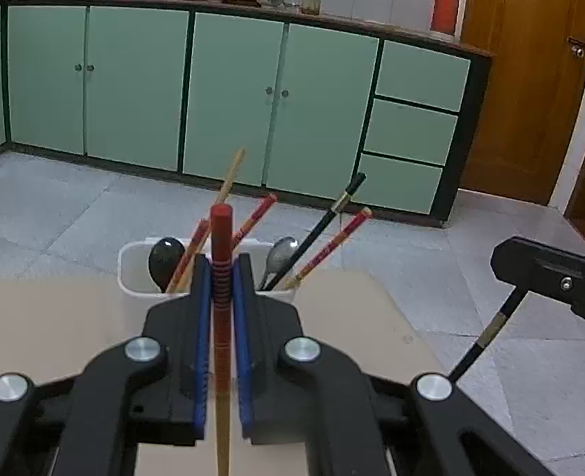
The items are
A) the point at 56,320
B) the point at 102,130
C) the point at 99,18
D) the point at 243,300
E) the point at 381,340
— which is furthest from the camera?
the point at 102,130

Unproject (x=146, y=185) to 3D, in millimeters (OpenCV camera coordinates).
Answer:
(-629, -219, 1759)

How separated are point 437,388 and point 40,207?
1.71 m

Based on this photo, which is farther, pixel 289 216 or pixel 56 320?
pixel 289 216

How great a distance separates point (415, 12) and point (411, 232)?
108.2cm

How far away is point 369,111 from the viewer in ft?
5.27

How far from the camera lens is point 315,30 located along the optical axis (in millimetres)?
1452

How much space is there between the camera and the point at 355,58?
1.50 meters

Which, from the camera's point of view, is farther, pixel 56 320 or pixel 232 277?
pixel 56 320

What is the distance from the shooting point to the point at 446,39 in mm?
1662

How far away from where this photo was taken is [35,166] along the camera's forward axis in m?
1.72

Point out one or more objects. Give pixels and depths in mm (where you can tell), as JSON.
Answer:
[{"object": "holder", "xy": [138, 273], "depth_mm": 358}, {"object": "beige table", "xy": [24, 335], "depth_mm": 376}, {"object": "red-topped bamboo chopstick", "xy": [222, 404]}]

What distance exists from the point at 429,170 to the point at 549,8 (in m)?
1.25

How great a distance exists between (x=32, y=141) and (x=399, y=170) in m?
1.73

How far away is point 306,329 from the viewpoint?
19.23 inches

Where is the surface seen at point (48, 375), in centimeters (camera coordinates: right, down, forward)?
(-22.5, 14.2, 34.7)

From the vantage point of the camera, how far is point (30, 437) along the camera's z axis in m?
0.06

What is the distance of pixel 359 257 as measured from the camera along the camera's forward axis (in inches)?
62.60
